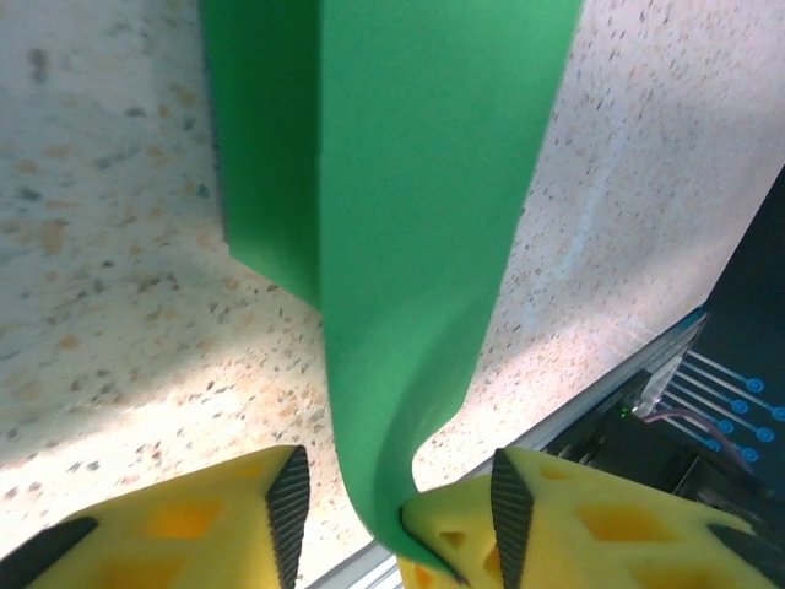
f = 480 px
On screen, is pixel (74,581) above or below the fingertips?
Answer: below
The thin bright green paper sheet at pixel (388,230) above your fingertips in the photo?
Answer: yes
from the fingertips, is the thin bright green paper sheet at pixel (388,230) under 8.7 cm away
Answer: yes
